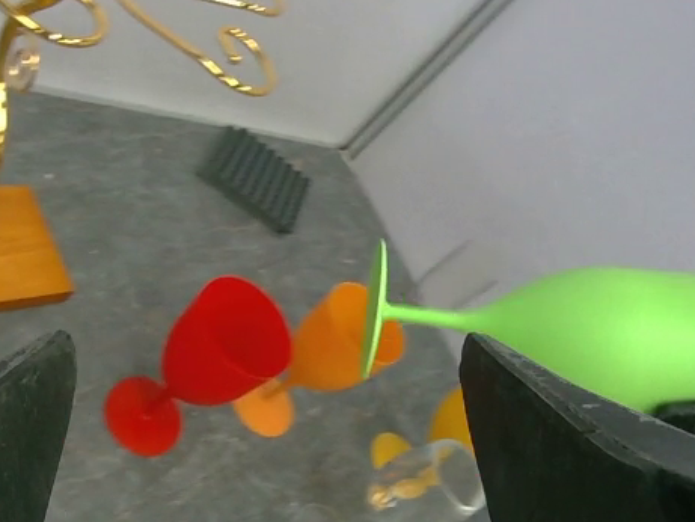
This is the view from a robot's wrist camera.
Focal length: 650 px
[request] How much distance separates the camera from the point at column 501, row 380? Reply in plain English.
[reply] The estimated depth of the point at column 501, row 380 from the camera is 127 millimetres.
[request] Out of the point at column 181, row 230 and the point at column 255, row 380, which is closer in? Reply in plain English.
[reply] When the point at column 181, row 230 and the point at column 255, row 380 are compared by distance to the camera, the closer is the point at column 255, row 380.
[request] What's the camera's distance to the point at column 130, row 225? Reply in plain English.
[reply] From the look of it, the point at column 130, row 225 is 681 millimetres from the camera.
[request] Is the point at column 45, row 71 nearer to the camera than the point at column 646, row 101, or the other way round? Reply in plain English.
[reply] Looking at the point at column 646, row 101 and the point at column 45, row 71, what sits nearer the lens is the point at column 45, row 71.
